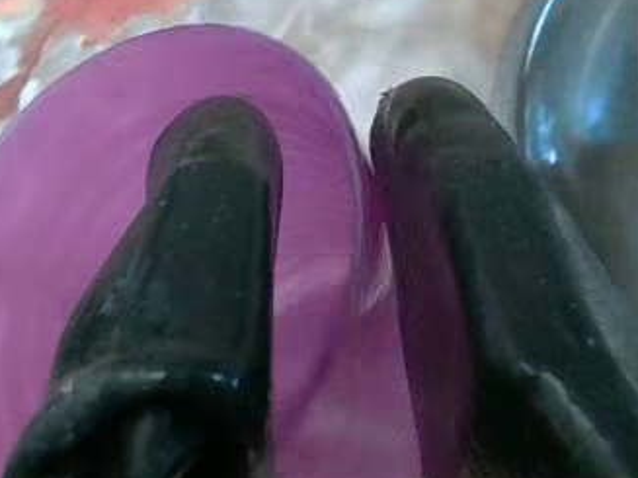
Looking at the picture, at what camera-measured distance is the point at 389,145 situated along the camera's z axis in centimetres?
9.3

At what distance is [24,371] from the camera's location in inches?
5.24

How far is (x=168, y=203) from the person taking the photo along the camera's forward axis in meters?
0.070

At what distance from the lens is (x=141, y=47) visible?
13.5cm

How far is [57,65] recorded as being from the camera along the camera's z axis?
26.8 centimetres

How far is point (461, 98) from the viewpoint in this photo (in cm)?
9.6

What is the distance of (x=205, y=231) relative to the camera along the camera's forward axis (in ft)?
0.219

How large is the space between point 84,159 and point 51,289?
0.024m

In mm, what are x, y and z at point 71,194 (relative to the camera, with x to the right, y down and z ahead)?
(-46, -8, 144)

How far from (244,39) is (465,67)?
0.104 metres

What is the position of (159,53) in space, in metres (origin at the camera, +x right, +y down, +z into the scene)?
(-0.028, -0.032, 0.134)

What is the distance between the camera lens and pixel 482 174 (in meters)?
0.075

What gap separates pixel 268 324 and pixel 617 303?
0.094ft

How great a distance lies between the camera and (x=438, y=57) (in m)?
0.222

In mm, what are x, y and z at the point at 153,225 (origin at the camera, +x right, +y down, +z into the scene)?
(-14, -1, 68)
